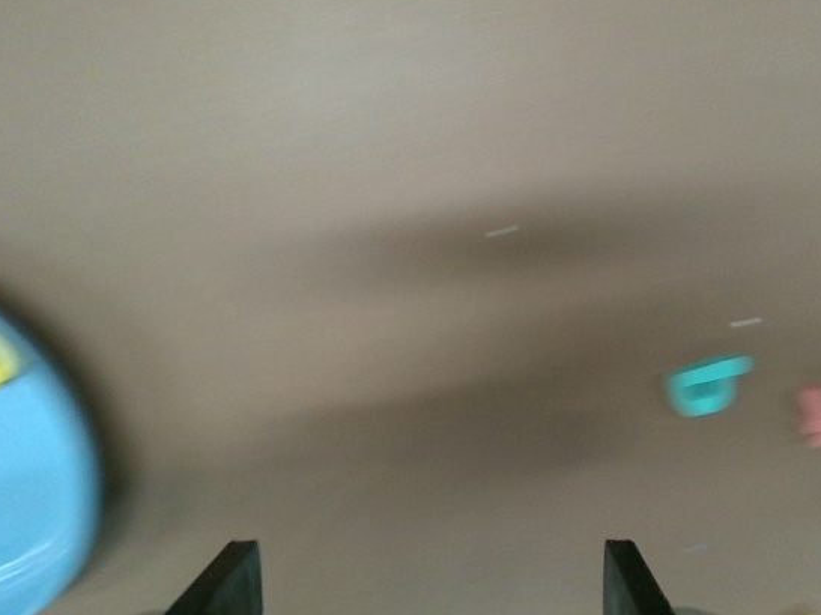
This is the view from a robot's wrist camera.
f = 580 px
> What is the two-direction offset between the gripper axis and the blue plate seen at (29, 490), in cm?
left: 19.7cm / down: 2.1cm
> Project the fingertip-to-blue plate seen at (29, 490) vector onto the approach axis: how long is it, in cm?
10.5cm
